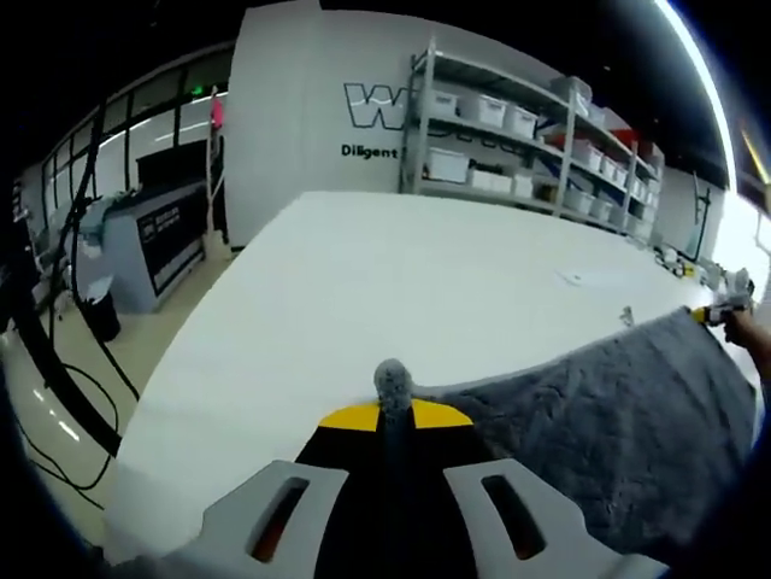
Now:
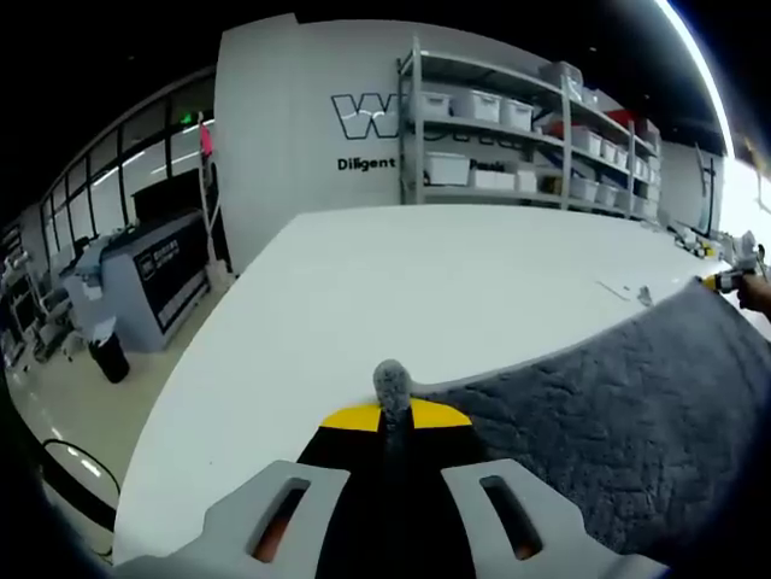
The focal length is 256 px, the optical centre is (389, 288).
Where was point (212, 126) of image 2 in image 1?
[225, 99]
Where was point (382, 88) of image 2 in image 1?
[393, 82]
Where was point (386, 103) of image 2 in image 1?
[395, 96]
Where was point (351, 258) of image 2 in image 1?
[348, 229]
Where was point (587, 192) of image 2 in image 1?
[581, 204]
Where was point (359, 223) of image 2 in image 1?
[357, 205]
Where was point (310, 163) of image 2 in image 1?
[315, 145]
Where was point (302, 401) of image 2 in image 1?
[309, 305]
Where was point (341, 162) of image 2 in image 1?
[345, 148]
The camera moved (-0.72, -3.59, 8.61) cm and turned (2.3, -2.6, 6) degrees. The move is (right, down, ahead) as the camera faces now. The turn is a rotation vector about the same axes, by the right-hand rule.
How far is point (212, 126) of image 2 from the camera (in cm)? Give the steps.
Match in image 1: (225, 99)
Lens distortion: too large to triangulate
Depth by eye ≈ 153.3 cm
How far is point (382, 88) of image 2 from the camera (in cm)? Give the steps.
Match in image 1: (393, 82)
Lens distortion: too large to triangulate
Depth by eye ≈ 184.9 cm
